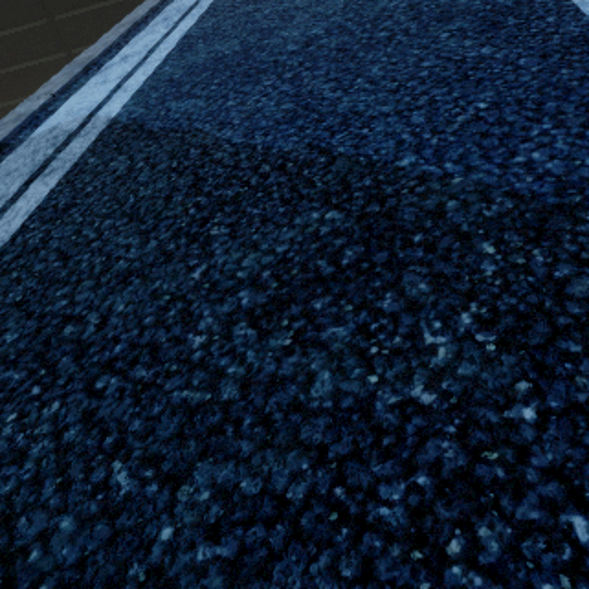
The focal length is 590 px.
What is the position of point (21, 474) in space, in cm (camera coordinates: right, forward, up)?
(-69, 154, -46)

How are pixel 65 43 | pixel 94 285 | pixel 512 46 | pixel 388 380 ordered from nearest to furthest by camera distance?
pixel 388 380
pixel 94 285
pixel 512 46
pixel 65 43

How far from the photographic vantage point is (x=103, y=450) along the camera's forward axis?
59.7 inches

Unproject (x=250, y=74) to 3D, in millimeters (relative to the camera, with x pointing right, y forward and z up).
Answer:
(-259, 3718, 1370)

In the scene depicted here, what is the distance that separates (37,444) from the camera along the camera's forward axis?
5.28ft

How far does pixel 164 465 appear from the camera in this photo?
141 centimetres

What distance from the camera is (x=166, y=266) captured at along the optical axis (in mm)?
2148

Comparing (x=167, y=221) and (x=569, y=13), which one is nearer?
(x=167, y=221)

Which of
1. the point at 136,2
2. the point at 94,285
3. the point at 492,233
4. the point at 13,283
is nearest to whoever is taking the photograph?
the point at 492,233

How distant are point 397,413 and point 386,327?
0.30 m

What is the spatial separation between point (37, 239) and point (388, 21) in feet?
8.41

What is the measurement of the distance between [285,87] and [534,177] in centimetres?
184

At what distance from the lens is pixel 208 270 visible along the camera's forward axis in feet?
6.70

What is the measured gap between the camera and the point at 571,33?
2.75m

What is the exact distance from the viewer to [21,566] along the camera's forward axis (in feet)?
4.32

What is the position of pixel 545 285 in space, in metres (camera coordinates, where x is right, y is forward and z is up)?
(0.66, 1.49, 0.02)

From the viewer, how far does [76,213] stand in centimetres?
277

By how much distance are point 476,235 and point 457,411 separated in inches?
26.5

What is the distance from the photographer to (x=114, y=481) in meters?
1.42

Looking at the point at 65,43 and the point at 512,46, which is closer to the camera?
the point at 512,46

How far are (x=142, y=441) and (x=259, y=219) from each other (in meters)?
1.00

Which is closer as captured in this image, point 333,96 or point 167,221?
point 167,221

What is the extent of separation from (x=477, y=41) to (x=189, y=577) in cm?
290
